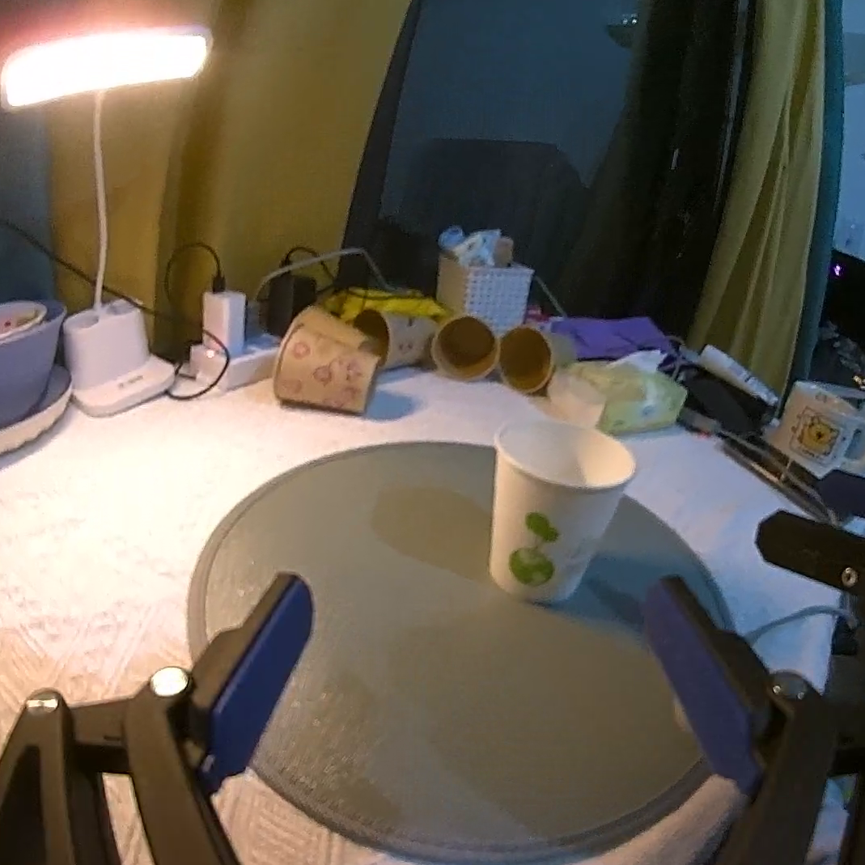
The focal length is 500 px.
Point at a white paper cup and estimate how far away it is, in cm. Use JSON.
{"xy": [548, 530], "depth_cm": 23.2}
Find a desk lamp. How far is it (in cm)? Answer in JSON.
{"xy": [116, 373], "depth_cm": 37.6}
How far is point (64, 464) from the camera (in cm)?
27.4
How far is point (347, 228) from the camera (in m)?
0.573
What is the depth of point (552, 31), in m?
0.677
